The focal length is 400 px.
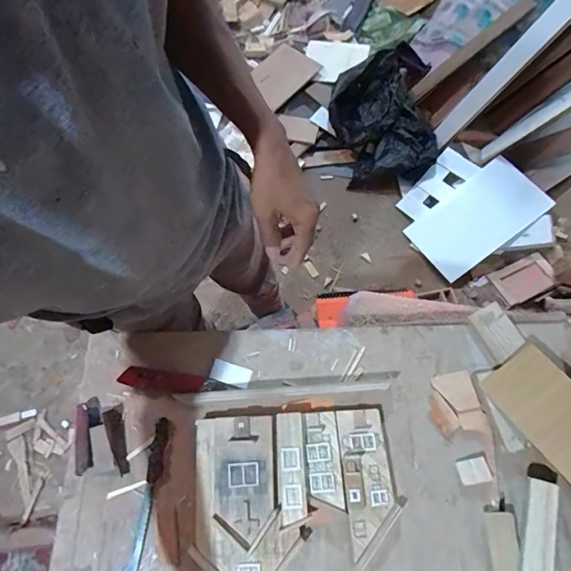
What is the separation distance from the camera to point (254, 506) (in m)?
0.55

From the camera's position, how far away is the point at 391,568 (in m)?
0.55

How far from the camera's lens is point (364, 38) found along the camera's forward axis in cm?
177.9

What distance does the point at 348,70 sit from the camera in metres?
1.59

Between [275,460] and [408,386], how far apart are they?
0.23 meters

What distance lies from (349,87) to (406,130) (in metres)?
0.31

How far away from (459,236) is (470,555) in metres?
1.16

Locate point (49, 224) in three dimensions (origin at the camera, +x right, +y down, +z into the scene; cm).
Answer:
(-15.0, -3.9, 25.3)

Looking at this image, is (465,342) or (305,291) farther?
(305,291)

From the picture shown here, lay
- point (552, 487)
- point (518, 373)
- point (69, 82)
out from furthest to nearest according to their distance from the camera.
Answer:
point (518, 373)
point (552, 487)
point (69, 82)

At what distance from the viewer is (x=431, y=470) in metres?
0.58

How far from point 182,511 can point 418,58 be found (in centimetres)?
184.1

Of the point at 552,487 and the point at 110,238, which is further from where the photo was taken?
the point at 552,487

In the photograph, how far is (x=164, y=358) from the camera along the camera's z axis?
0.65 metres

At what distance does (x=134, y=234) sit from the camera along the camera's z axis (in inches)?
13.24

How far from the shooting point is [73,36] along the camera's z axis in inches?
7.99

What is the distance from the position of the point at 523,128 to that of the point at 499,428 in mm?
1375

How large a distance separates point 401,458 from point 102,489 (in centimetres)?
44.5

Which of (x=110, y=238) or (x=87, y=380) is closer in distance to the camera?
(x=110, y=238)

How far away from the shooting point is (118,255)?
0.34 m

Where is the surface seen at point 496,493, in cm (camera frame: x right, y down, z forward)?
(29.9, 29.6, 56.6)

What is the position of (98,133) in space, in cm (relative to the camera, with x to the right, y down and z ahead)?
(-11.3, -9.2, 24.1)

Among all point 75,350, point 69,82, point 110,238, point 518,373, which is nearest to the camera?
point 69,82
